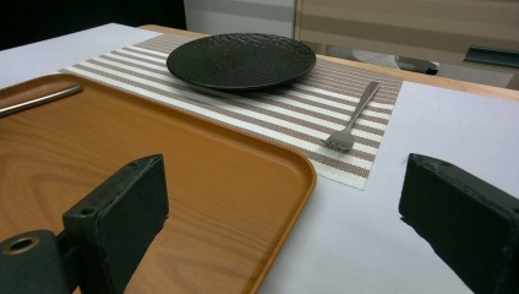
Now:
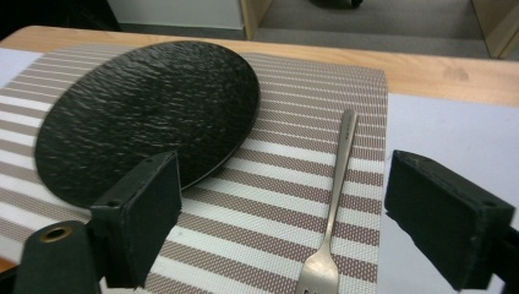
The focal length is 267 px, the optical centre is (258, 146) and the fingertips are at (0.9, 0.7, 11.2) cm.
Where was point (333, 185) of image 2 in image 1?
[356, 108]
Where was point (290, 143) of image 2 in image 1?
[328, 90]
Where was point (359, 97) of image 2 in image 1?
[382, 79]
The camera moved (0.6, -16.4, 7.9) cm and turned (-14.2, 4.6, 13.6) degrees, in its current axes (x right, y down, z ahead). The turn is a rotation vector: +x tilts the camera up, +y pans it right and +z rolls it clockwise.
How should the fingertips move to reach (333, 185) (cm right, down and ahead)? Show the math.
Match in image 1: (356, 108)
Lens distortion: small
Corrected for the turn = (356, 108) rotated by (14.2, -4.6, -13.6) degrees = (319, 18)
Disparity in y = 18 - 185 = -167 px
Pixels from centre = 18 - 146 = -128 px
Depth = (focal length * move down - pixels from centre * move ahead) / disparity = (267 * (-16.4) - (-128) * 7.9) / (-167) = (-4378.8 - (-1011.2)) / (-167) = -3367.6 / (-167) = 20.2 cm
Right of the camera = (x - centre x) * depth / focal length = (333 - 258) * 20.2 / 267 = 5.7 cm
Down from the camera = (y - centre y) * depth / focal length = (185 - 146) * 20.2 / 267 = 3.0 cm
From the fingertips = (right, down, depth) - fingertips = (5.7, 3.0, 20.2) - (0.9, 0.7, 11.2) = (4.8, 2.3, 9.0) cm
Between the fingers? no
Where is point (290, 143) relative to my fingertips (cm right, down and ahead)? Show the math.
Match in image 1: (328, 90)
Lens distortion: small
Corrected for the turn = (328, 90) rotated by (14.2, -4.6, -13.6) degrees = (287, 4)
Disparity in y = 4 - 143 = -139 px
Pixels from centre = 4 - 146 = -142 px
Depth = (focal length * move down - pixels from centre * move ahead) / disparity = (267 * (-16.4) - (-142) * 7.9) / (-139) = (-4378.8 - (-1121.8)) / (-139) = -3257 / (-139) = 23.4 cm
Right of the camera = (x - centre x) * depth / focal length = (290 - 258) * 23.4 / 267 = 2.8 cm
Down from the camera = (y - centre y) * depth / focal length = (143 - 146) * 23.4 / 267 = -0.3 cm
From the fingertips = (right, down, depth) - fingertips = (2.8, -0.3, 23.4) - (0.9, 0.7, 11.2) = (1.9, -1.0, 12.2) cm
Between the fingers? no
